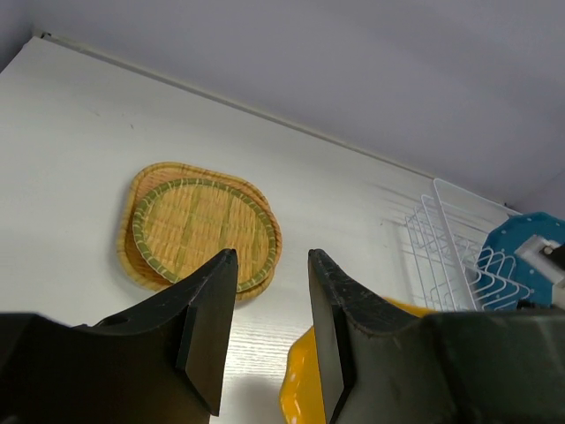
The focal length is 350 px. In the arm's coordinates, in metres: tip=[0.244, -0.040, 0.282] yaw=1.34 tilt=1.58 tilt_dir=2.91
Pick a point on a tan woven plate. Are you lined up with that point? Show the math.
Tan woven plate: pixel (189, 218)
Where the gripper would land if it went straight down: (170, 389)
Offset right in the picture: about -0.017 m (measured in the arm's xy plane; from this camera angle, the point appears right of the landing spot)
Offset up in the picture: about 0.192 m
Picture right, in the arm's axes = (cos(yaw), sin(yaw)) = (cos(1.34), sin(1.34)) = (0.229, 0.973)
Picture up, in the arm's axes = (-sin(yaw), cos(yaw)) = (-0.973, 0.229)
Move = offset right * picture right + offset up * picture up = -0.017 * (0.229, 0.973) + 0.192 * (-0.973, 0.229) = (-0.191, 0.027) m
Target = tip + move = (0.244, -0.040) + (-0.191, 0.027) = (0.053, -0.013) m
Distance to move = sqrt((-0.191)^2 + 0.027^2) = 0.193 m
Lined up (within 0.02 m)? 0.193 >= 0.02, so no
